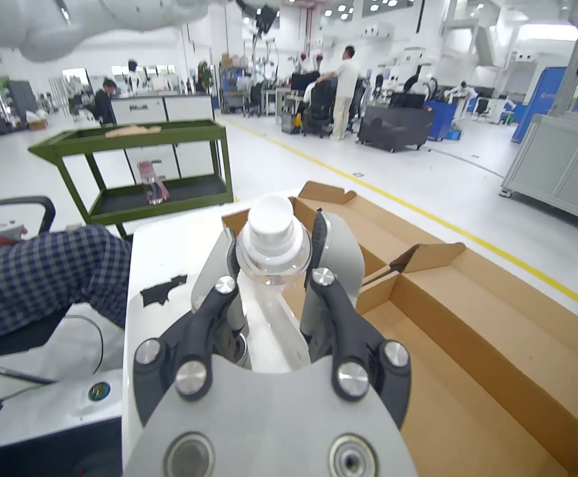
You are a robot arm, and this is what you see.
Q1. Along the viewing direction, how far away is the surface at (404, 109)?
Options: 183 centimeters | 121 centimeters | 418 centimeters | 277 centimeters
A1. 277 centimeters

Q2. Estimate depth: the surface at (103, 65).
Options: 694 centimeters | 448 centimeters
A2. 448 centimeters

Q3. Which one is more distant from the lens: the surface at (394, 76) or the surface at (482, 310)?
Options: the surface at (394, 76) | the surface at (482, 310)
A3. the surface at (394, 76)

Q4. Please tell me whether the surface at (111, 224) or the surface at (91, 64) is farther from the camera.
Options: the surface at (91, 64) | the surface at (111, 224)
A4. the surface at (91, 64)

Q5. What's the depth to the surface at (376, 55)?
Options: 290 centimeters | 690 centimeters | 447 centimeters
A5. 447 centimeters

